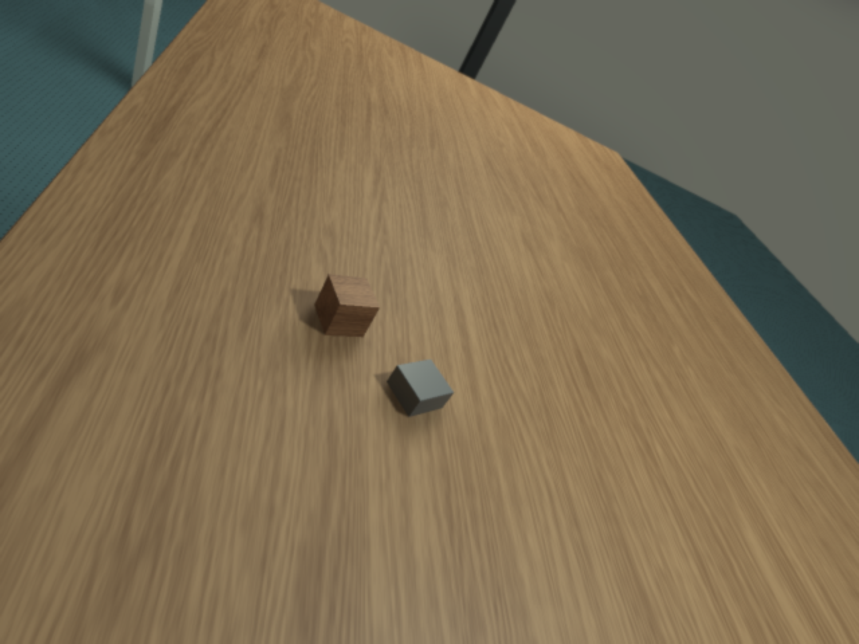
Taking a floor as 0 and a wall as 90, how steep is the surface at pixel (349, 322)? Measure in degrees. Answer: 90
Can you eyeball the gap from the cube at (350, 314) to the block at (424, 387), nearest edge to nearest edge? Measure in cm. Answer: 5.2
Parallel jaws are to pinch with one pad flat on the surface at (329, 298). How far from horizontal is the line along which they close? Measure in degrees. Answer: 1
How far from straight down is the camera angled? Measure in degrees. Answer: 55
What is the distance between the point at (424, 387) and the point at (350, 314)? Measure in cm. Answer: 9.0
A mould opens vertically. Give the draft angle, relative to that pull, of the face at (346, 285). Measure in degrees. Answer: 90
